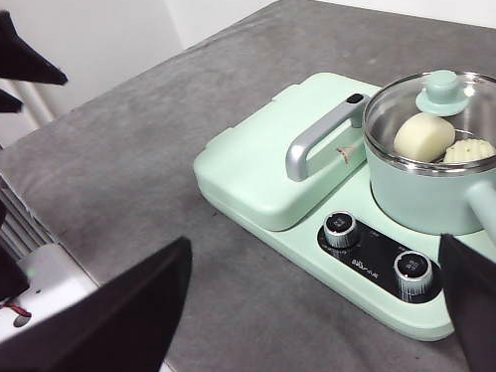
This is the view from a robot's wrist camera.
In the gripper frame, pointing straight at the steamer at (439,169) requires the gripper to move down.
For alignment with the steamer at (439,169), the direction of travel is right.
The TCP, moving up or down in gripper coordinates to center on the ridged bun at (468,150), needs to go 9.1 cm down.
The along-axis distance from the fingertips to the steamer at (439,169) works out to 24.7 cm.
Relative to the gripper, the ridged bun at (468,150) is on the right.
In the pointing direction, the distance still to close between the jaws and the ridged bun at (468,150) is 29.4 cm.
